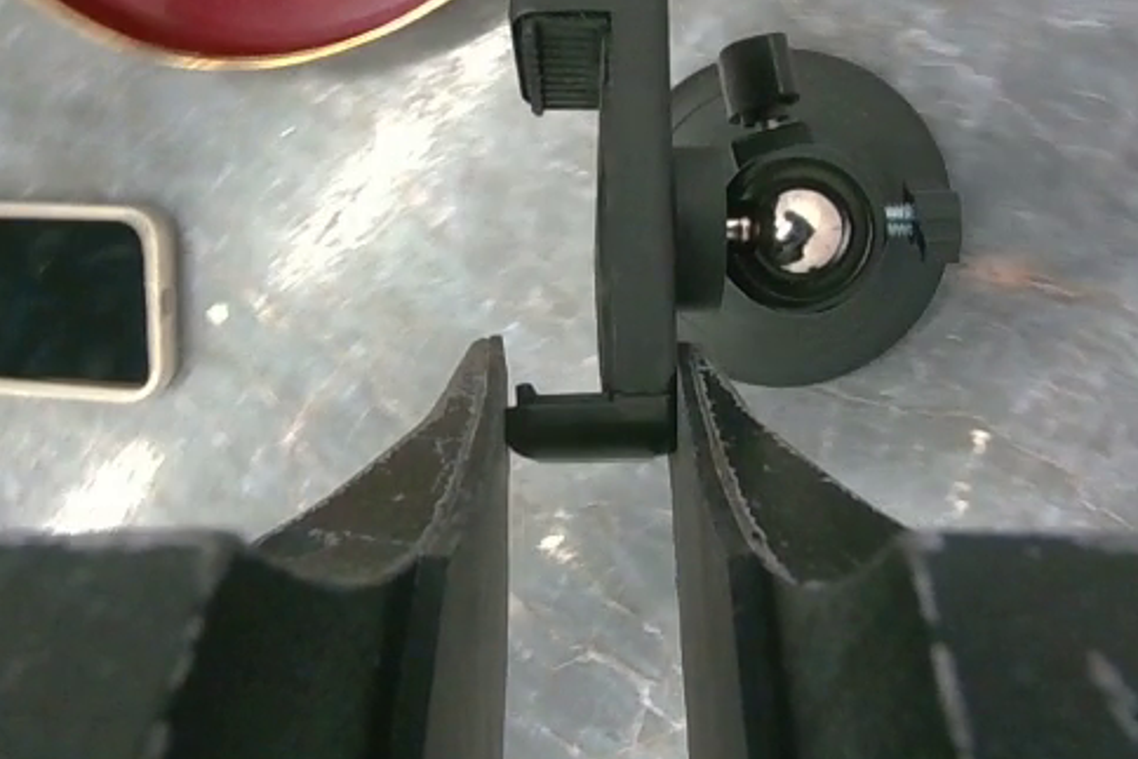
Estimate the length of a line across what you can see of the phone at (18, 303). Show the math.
True size ~ 7.7 cm
Opposite edges: (15, 393), (22, 205)
Apparent size = sqrt((22 - 15)**2 + (393 - 205)**2) = 188 px
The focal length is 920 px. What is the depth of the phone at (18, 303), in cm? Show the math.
Depth = focal length * true size / apparent size = 920 * 7.7 / 188 = 37.7 cm
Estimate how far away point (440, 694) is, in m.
0.068
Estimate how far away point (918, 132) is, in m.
0.303
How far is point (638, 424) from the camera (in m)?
0.127
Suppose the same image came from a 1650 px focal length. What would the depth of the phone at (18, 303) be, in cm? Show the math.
Depth = focal length * true size / apparent size = 1650 * 7.7 / 188 = 67.6 cm
